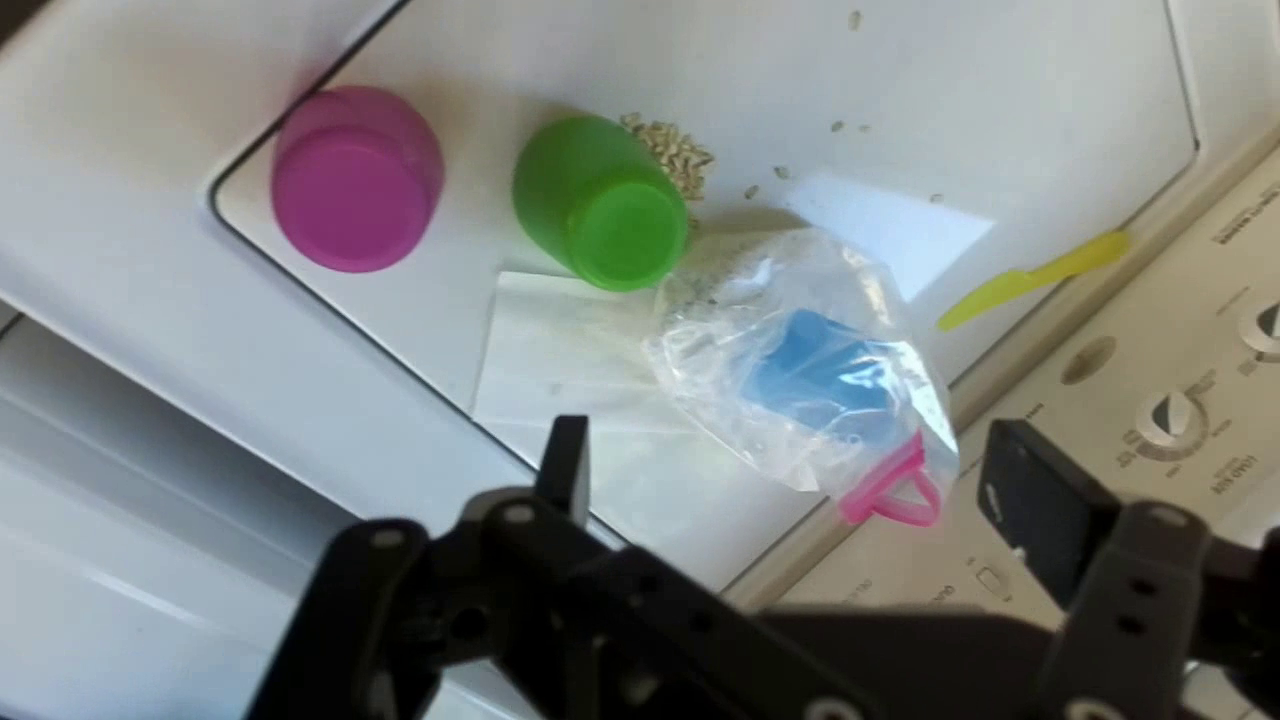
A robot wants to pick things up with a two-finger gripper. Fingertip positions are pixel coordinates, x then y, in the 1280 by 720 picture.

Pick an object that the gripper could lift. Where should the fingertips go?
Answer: [[246, 175], [452, 178]]

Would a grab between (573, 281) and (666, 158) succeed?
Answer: Yes

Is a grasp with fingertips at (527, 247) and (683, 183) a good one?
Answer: Yes

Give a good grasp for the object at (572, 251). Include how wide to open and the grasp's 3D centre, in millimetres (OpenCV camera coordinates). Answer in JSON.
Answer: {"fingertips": [[549, 277], [657, 135]], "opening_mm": 82, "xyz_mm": [-20, -72, 341]}

